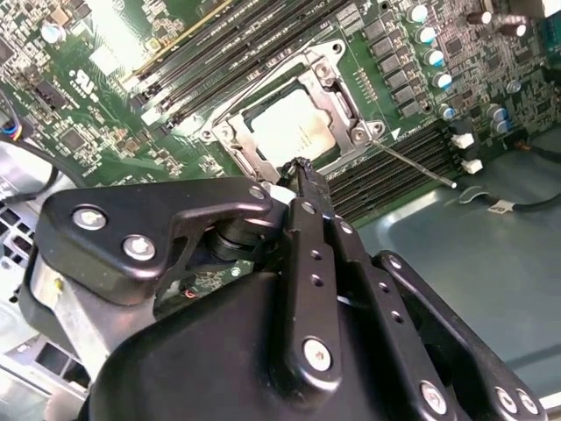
Say the depth of the cpu @ [285, 132]. Give it in m.
Answer:
0.215 m.
pixel [481, 203] vs pixel [272, 219], which is further away
Answer:
Pixel [481, 203].
Checking: how far is pixel [30, 384] from my camera right now, in m?
Answer:
0.223 m.
Work out how far pixel [387, 328] is from the camera's viewpoint. Give it in m.
Answer:
0.080 m.
What's the depth of pixel [403, 200] in this frame, in m?
Answer:
0.251 m.
Estimate how far from the lens pixel [409, 156] is. Give it in m.
Answer:
0.232 m.
What's the distance to pixel [85, 163] from the camera position, in m?
Answer:
0.232 m.
